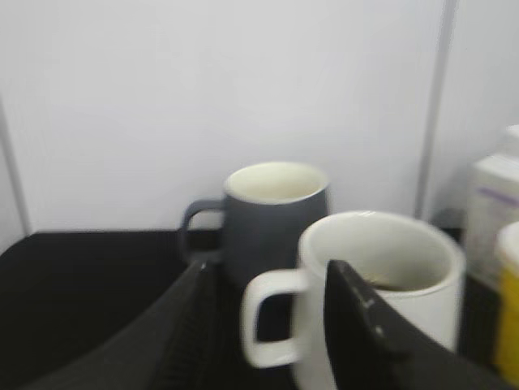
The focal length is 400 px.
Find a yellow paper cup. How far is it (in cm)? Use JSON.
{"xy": [507, 351], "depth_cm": 23.1}
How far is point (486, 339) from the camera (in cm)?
26.3
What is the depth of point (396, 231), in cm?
24.0
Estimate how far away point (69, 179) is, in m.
0.399
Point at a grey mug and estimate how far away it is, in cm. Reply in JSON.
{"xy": [290, 203], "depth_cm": 27.6}
